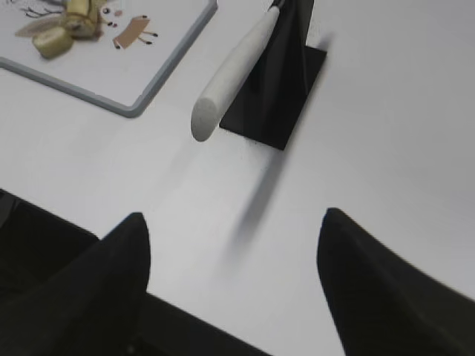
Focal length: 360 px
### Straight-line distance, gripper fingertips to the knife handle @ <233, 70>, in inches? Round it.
7

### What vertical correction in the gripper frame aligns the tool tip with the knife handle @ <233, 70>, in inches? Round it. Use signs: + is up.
1

